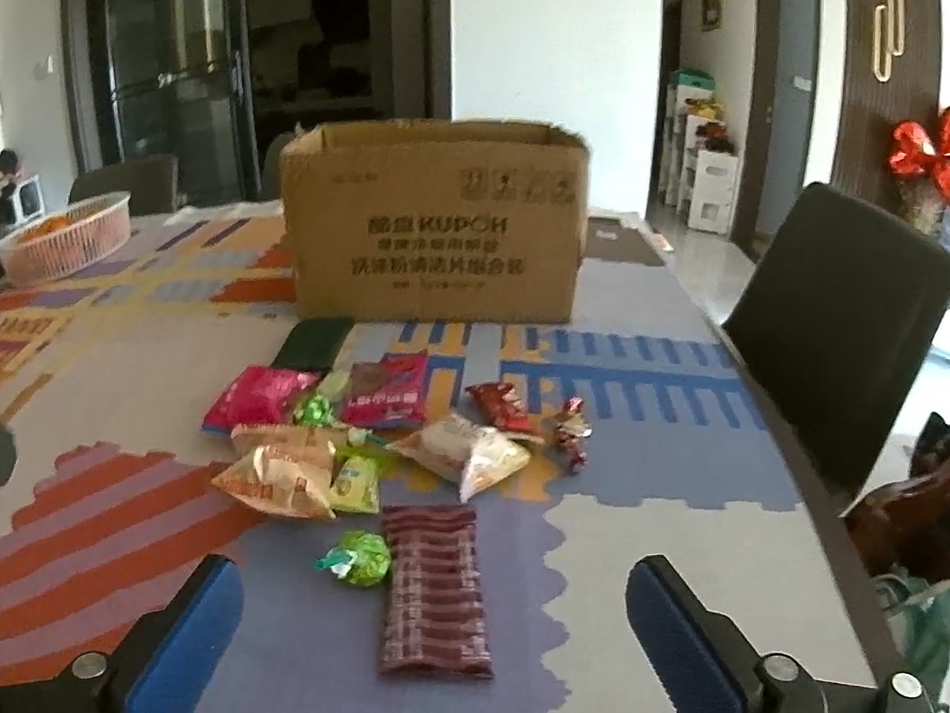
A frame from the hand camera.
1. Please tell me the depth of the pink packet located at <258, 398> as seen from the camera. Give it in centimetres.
29.8 centimetres.
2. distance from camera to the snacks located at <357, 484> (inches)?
The snacks located at <357, 484> sits about 10.2 inches away.
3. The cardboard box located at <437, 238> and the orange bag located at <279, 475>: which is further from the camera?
My answer is the cardboard box.
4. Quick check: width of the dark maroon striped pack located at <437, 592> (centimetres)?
About 4.0 centimetres across.
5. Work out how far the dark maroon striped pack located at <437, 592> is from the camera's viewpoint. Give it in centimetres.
The camera is 21.3 centimetres from the dark maroon striped pack located at <437, 592>.
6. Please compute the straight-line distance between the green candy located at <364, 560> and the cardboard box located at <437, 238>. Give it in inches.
~9.9 inches
